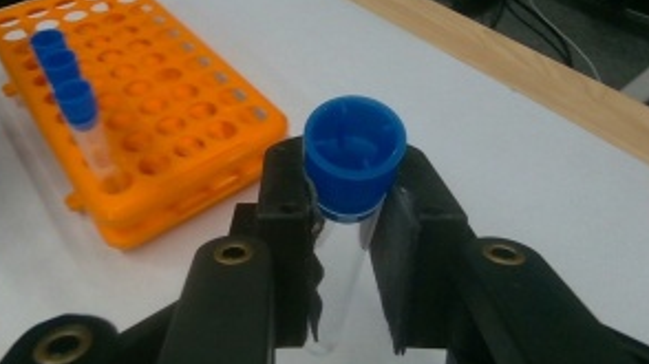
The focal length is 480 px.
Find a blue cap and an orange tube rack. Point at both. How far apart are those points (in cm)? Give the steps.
Blue cap: pixel (354, 155), depth ~ 8.8 cm
Orange tube rack: pixel (190, 111), depth ~ 30.2 cm
Offset in the image plane ~ 8.0 cm
Depth offset = 30.2 - 8.8 = 21.4 cm
Straight-line distance = sqrt(offset in the image plane**2 + depth offset**2) = sqrt(8.0**2 + 21.4**2) = 22.8 cm
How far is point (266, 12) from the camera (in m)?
0.470
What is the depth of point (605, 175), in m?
0.328
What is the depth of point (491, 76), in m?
0.436
